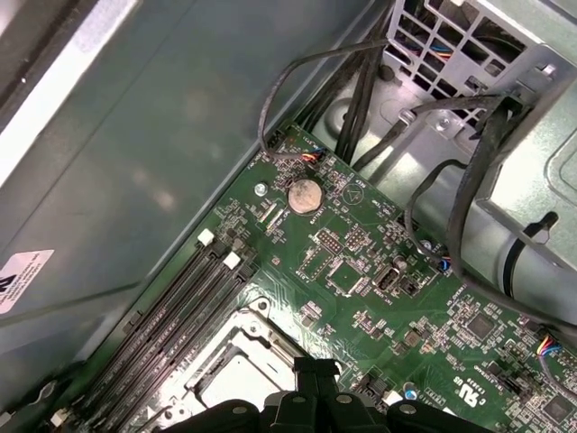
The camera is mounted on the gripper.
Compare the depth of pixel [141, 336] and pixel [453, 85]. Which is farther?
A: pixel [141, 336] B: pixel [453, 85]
A

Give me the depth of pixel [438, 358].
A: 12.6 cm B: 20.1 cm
B

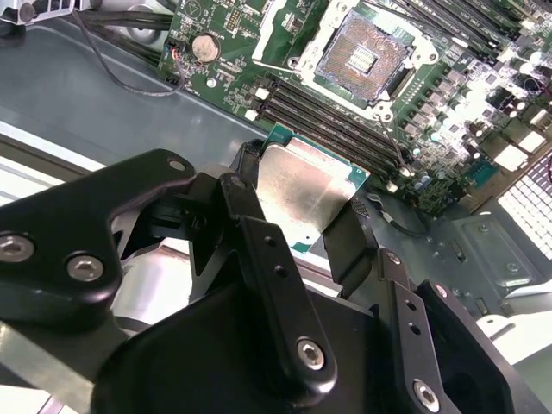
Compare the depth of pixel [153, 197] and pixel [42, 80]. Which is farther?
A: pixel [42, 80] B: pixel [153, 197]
A

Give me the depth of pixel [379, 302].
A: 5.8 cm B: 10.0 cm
B

